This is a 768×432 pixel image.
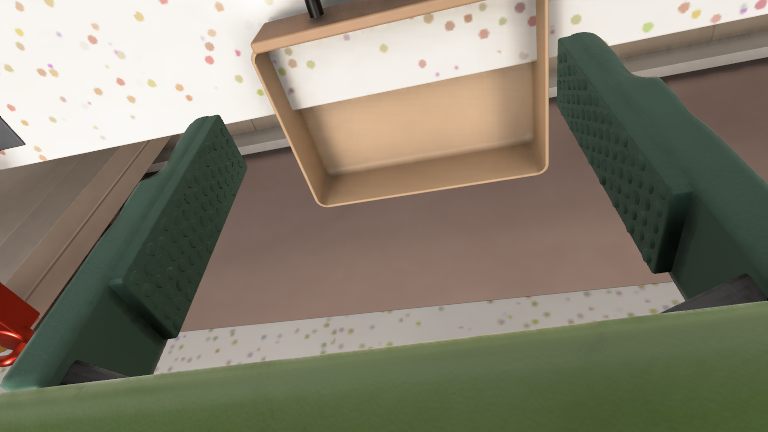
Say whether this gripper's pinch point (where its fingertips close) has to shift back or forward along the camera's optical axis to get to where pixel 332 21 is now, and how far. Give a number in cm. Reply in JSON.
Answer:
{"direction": "forward", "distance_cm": 14.1}

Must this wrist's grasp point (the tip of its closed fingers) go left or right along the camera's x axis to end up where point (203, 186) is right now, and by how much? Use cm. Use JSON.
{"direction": "left", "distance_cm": 5.2}

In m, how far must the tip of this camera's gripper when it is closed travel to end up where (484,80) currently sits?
0.248

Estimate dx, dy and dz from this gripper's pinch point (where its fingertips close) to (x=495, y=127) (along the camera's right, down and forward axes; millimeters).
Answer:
(97, -44, 250)

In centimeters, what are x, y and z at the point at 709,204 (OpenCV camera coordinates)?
(5.1, -0.2, 7.0)

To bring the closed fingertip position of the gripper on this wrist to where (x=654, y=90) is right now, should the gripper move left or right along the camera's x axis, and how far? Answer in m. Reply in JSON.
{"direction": "right", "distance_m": 0.057}

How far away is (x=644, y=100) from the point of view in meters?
0.093

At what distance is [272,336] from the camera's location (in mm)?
568

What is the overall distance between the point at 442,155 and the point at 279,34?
0.183m

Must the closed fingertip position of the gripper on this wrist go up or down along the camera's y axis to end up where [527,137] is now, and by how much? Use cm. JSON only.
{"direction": "up", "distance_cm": 3.6}

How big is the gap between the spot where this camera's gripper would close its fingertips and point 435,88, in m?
0.243

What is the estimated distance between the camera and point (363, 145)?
41.3 cm

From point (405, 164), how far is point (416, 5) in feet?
0.552

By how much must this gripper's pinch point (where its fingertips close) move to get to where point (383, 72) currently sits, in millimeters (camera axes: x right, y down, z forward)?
(-1, -76, 201)

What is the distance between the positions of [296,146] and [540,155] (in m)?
0.202

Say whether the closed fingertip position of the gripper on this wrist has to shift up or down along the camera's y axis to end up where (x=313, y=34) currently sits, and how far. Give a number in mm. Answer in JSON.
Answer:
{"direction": "up", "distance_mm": 82}

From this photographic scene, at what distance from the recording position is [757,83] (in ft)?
3.633

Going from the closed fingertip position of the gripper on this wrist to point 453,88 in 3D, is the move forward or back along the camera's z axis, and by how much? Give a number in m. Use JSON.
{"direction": "forward", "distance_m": 0.227}

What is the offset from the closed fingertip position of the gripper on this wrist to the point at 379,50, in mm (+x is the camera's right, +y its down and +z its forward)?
(-4, -89, 189)

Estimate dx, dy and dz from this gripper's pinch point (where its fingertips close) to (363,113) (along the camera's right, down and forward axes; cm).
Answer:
(-1.8, -5.6, 24.8)
